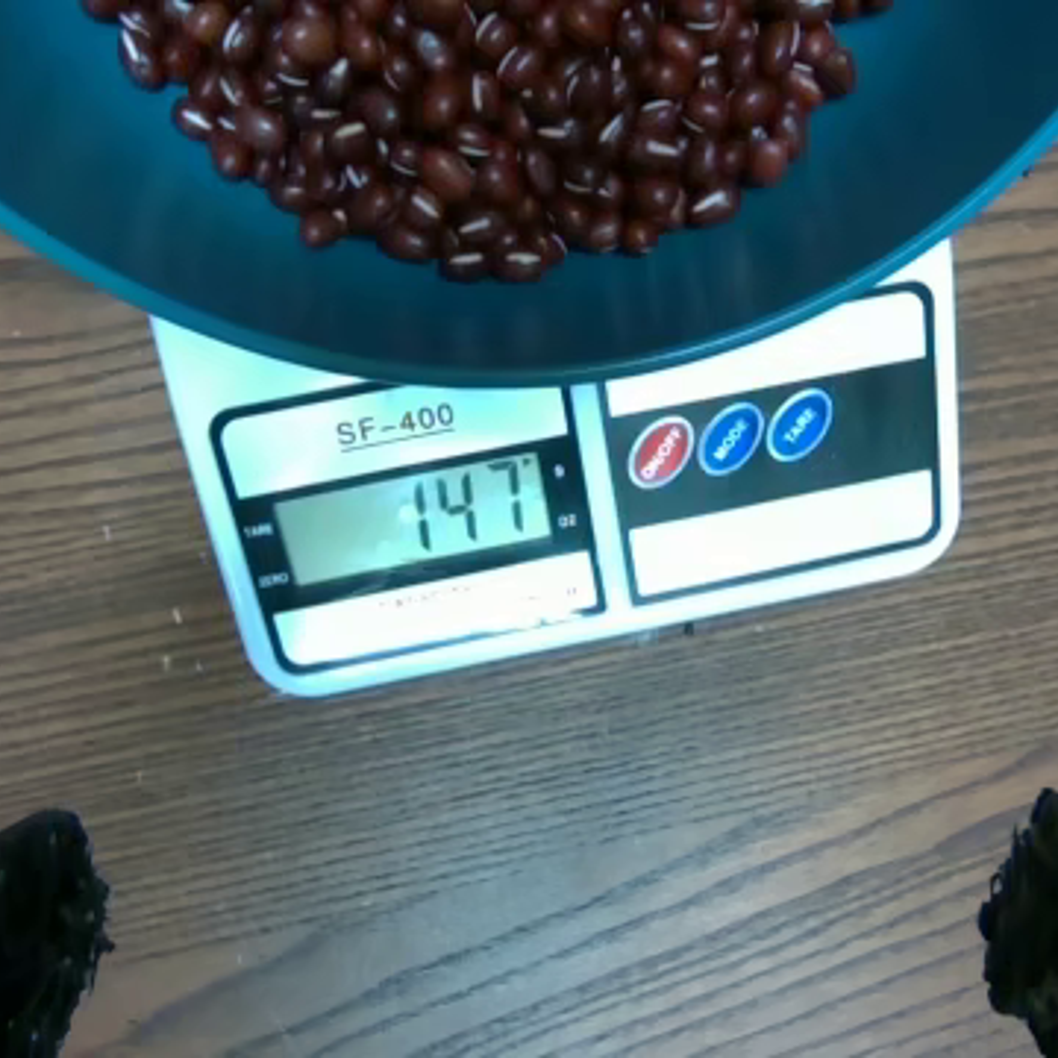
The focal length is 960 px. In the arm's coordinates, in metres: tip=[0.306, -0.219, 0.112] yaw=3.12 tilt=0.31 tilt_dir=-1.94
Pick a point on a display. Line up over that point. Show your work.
Display: at (462, 509)
Spot straight below the gripper: (508, 613)
Offset right in the picture ≈ -0.009 m
Offset up in the picture ≈ 0.023 m
Picture right, in the arm's axes = (cos(yaw), sin(yaw)) = (cos(3.12), sin(3.12)) = (-1.000, 0.022)
Picture up, in the arm's axes = (-sin(yaw), cos(yaw)) = (-0.022, -1.000)
Move = offset right × picture right + offset up × picture up = -0.009 × (-1.000, 0.022) + 0.023 × (-0.022, -1.000) = (0.008, -0.023) m
Goal = tip + move = (0.306, -0.219) + (0.008, -0.023) = (0.314, -0.242) m
Distance to move = √(0.008² + (-0.023)²) = 0.024 m
Lined up before moving (within 0.02 m)? 0.024 ≥ 0.02, so no
